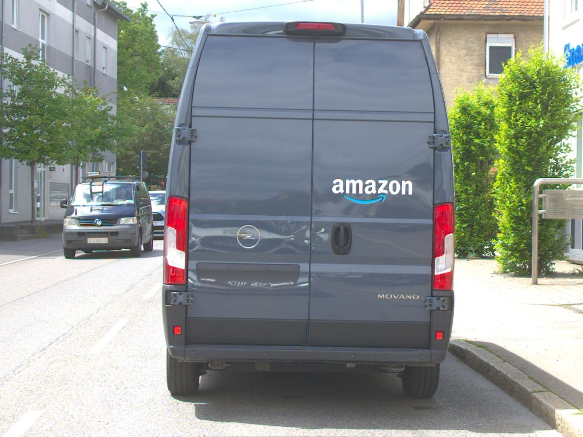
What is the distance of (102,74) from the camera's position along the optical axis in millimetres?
60381

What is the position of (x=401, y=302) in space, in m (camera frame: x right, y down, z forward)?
(0.72, 0.55, 8.24)

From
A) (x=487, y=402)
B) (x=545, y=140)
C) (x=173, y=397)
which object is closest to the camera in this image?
(x=173, y=397)

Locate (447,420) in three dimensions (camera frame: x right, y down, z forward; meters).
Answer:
(1.10, 1.41, 8.79)

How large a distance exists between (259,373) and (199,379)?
0.51 m

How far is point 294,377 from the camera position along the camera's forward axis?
912 cm

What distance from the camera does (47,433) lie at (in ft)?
26.2

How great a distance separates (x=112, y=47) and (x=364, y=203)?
56.1 m

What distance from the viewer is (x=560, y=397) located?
9.00m

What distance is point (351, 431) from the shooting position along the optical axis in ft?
27.2

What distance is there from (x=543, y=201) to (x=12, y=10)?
30.8m

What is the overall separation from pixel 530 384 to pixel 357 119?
2.66 metres

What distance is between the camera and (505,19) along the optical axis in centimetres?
4531

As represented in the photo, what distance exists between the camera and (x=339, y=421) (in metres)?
8.62

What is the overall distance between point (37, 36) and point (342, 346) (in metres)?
42.9

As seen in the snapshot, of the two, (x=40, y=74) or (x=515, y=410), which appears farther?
(x=40, y=74)

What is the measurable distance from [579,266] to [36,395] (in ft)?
55.8

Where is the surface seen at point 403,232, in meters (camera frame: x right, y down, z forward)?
(0.74, 0.09, 8.26)

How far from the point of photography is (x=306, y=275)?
8257 millimetres

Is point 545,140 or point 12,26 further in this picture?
point 12,26

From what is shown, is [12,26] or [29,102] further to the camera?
[12,26]

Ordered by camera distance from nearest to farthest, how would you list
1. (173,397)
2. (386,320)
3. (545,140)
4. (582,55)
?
1. (386,320)
2. (173,397)
3. (545,140)
4. (582,55)

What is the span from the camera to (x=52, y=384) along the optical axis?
996 centimetres
